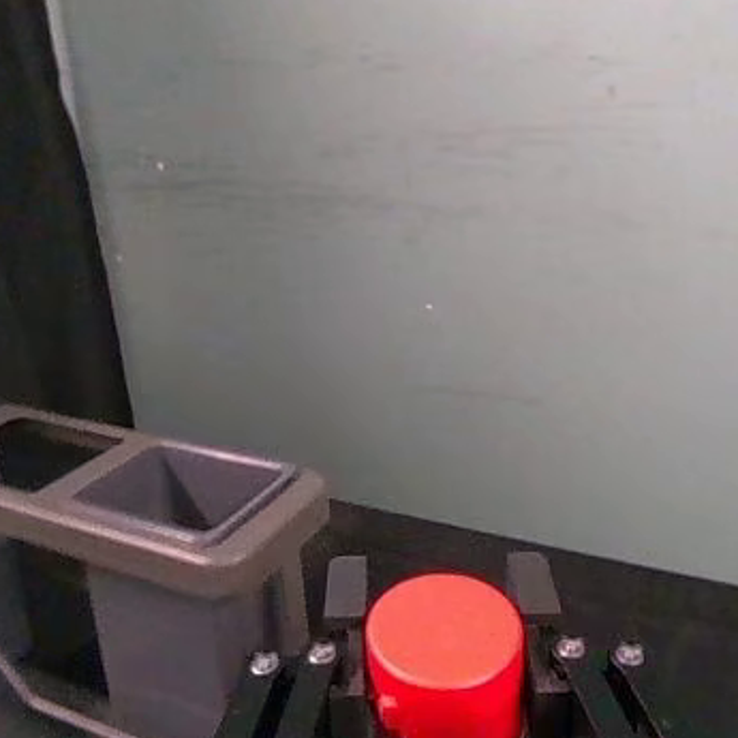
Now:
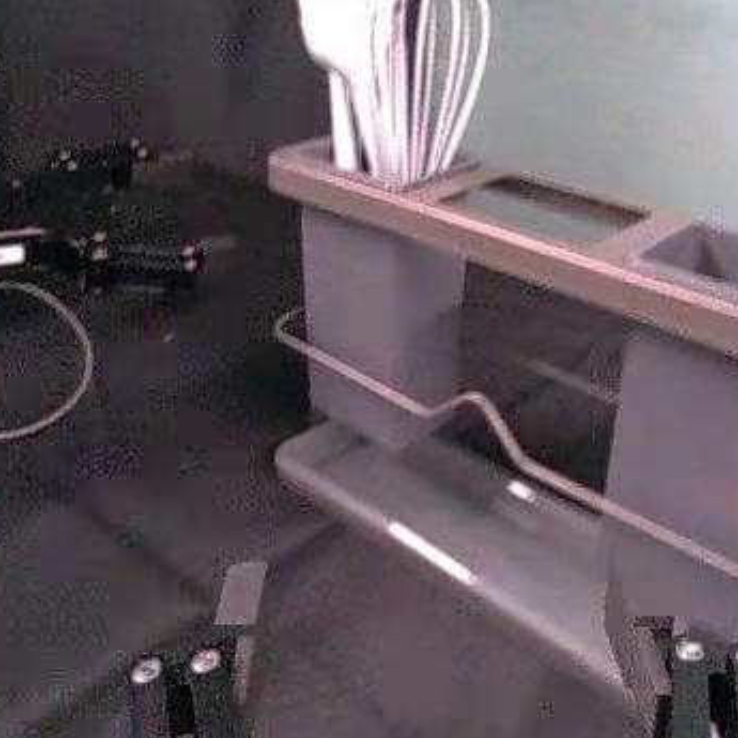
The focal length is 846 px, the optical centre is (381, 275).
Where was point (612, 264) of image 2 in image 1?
[45, 506]
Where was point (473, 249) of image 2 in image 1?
out of view
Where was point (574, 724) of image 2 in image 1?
out of view
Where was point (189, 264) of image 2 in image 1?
out of view
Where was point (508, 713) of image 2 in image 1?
out of view
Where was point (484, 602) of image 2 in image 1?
out of view
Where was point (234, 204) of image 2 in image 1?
out of view
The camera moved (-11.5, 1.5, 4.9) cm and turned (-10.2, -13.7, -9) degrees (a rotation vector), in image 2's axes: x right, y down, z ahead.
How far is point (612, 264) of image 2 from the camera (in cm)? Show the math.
Match in image 1: (45, 506)
Lens distortion: small
Without the rotation = (45, 506) rotated by (10.2, 13.7, 9) degrees = (251, 306)
Parallax in x = 251 − 612 = -361 px
Pixels from centre = 251 − 381 = -130 px
Depth = (focal length × move right − pixels from centre × move ahead) ÷ parallax = (846 × (-11.5) − (-130) × 4.9) ÷ (-361) = (-9729 − (-637)) ÷ (-361) = -9092 ÷ (-361) = 25.2 cm
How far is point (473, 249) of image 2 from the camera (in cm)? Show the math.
Match in image 1: out of view, so can't triangulate
Estimated depth ≈ 28.1 cm
